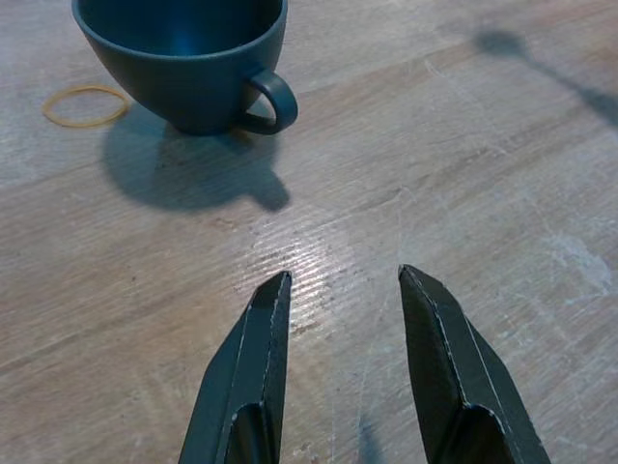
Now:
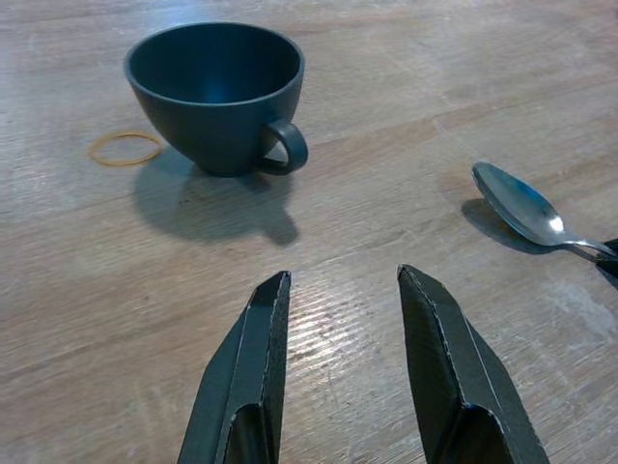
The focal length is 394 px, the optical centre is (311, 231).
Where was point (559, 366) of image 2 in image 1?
[557, 321]
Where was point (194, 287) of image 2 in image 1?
[184, 263]
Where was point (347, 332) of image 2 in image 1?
[348, 301]
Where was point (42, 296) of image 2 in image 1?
[17, 283]
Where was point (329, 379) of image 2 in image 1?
[334, 351]
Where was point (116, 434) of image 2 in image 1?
[120, 424]
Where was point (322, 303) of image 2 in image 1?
[320, 271]
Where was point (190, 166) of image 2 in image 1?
[163, 125]
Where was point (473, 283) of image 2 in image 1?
[473, 241]
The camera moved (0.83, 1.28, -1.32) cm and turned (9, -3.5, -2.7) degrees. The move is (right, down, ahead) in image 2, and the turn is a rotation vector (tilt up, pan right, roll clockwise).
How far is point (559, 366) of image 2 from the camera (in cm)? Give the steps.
In image 1: (557, 321)
Lens distortion: small
Without the rotation = (557, 321) rotated by (-9, 3.5, 2.7) degrees = (600, 408)
Shift in y = 408 - 366 = 42 px
Pixels from centre = 408 - 231 = 177 px
Depth = (focal length * move down - pixels from centre * move ahead) / shift = (394 * 1.28 - 177 * (-1.32)) / 42 = (504.32 - (-233.64)) / 42 = 737.96 / 42 = 17.6 cm
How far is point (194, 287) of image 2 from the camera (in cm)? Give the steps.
In image 1: (184, 263)
Lens distortion: small
Without the rotation = (184, 263) rotated by (-9, 3.5, 2.7) degrees = (205, 320)
Shift in y = 320 - 287 = 33 px
Pixels from centre = 320 - 231 = 89 px
Depth = (focal length * move down - pixels from centre * move ahead) / shift = (394 * 1.28 - 89 * (-1.32)) / 33 = (504.32 - (-117.48)) / 33 = 621.8 / 33 = 18.8 cm
